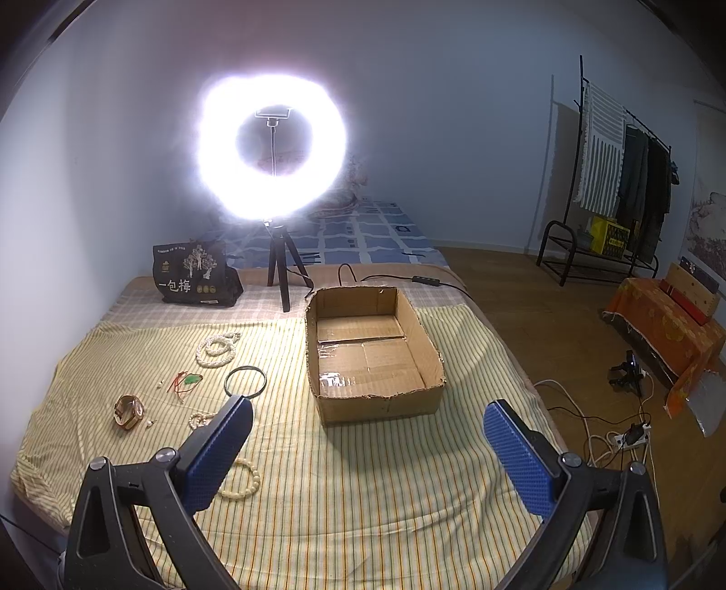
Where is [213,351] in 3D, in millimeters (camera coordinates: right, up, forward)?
(-281, -64, 456)

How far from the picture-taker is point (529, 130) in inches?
56.73

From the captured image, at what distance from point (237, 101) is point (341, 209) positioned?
93.0cm

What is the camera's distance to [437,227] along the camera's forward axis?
6.167ft

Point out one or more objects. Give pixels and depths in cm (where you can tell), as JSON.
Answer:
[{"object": "cardboard box", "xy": [378, 405], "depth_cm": 32.5}, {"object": "bead bracelet", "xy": [242, 479]}]

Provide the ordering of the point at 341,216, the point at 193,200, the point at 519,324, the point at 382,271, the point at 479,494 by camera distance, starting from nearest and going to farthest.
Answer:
the point at 479,494 → the point at 382,271 → the point at 193,200 → the point at 519,324 → the point at 341,216

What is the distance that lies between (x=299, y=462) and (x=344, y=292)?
0.32 m

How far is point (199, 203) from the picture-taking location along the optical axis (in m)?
1.06

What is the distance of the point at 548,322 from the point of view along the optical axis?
47.15 inches

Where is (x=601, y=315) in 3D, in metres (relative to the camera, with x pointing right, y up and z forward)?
(1.446, 0.007, 1.258)

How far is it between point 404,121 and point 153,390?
6.058ft

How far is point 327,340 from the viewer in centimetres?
48.6

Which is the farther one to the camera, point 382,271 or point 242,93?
point 382,271

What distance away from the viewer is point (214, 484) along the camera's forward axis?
6.9 cm

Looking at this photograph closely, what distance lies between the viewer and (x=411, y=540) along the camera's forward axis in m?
0.22

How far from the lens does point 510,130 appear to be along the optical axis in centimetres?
145.6

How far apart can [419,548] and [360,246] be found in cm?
90.1

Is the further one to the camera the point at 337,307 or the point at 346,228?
the point at 346,228
